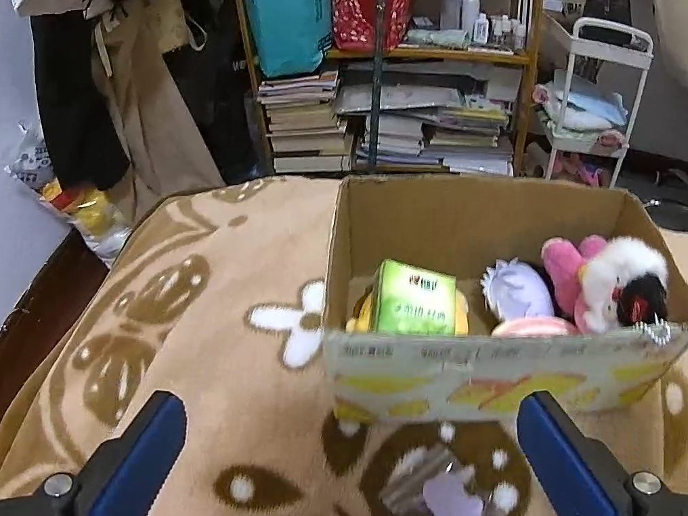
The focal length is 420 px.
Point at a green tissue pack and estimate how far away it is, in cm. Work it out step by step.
Location: (412, 298)
Endpoints: (373, 295), (455, 299)
Size in pixels = √((455 - 373)² + (299 - 295)²) = 82 px
Real size ≈ 5.3 cm
Distance = focal length × real size / size in pixels = 420 × 5.3 / 82 = 27.1 cm
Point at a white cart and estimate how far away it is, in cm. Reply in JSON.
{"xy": [578, 48], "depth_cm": 63.6}
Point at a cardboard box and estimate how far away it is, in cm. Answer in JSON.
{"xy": [454, 225], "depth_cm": 32.4}
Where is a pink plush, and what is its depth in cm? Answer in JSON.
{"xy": [563, 259], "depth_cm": 28.1}
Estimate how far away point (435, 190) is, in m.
0.303
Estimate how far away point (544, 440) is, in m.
0.091
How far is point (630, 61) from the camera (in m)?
0.621
